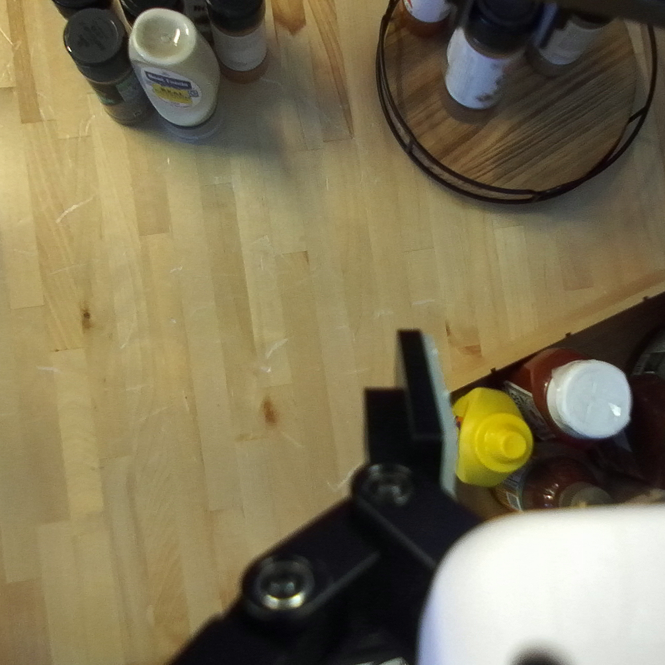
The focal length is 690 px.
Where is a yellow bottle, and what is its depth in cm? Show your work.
Location: (494, 449)
Edge pixels: (491, 389), (496, 484)
Size in the image = √((496 − 491)² + (484 − 389)²) = 95 px
Physical size ≈ 6.7 cm
Distance from the camera = focal length × physical size ÷ size in the image = 690 × 6.7 ÷ 95 = 48.7 cm
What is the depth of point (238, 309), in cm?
59.8
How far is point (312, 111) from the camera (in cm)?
61.4
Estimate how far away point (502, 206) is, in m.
0.624
